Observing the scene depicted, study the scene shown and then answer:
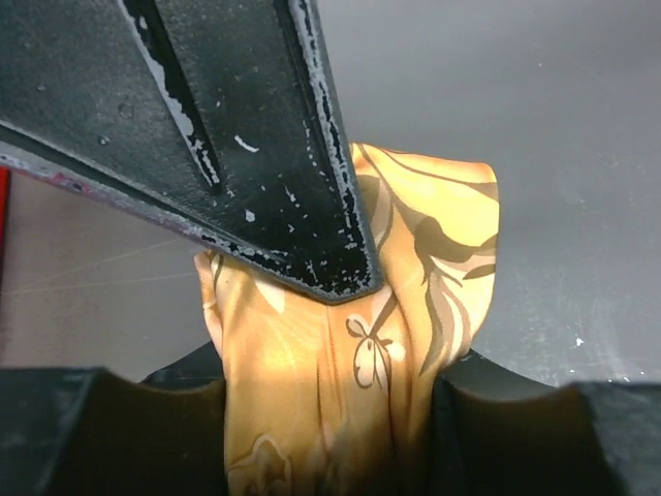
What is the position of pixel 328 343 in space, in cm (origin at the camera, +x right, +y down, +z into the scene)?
(-0.1, 1.9, 8.0)

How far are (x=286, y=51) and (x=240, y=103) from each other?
11 millimetres

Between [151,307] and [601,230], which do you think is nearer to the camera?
[601,230]

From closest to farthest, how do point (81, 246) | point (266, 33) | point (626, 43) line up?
point (266, 33)
point (626, 43)
point (81, 246)

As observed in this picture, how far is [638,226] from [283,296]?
0.17 metres

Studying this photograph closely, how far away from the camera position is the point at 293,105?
0.07 metres

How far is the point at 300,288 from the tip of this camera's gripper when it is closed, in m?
0.07

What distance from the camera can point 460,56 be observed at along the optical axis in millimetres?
207

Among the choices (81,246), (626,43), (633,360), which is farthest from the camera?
(81,246)

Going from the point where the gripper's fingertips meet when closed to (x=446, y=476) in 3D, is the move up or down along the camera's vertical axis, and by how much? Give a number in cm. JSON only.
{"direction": "down", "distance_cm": 2.0}

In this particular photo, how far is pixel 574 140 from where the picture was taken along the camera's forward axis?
185mm

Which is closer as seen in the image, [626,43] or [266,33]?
[266,33]

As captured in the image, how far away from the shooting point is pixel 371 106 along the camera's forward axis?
0.21 meters

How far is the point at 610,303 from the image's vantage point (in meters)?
0.17

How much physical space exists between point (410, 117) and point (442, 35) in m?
0.05

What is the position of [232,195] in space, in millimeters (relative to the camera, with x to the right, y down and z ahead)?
(-18, -9, 69)

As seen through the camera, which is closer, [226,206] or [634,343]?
[226,206]

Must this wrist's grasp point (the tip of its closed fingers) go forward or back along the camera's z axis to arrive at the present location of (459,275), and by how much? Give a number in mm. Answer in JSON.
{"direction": "back", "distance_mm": 62}

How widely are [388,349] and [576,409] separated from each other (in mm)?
50

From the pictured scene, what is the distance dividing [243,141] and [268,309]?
33 millimetres

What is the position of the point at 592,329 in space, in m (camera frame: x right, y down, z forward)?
(0.107, 0.034, 0.167)

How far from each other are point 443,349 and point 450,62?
0.576 feet

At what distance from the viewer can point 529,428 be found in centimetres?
4.1

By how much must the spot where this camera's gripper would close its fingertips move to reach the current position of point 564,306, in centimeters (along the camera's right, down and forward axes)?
(9.7, 0.5, 2.2)

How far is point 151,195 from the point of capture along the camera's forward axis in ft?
0.22

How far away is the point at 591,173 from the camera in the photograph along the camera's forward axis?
0.591 ft

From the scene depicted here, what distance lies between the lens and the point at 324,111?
67 millimetres
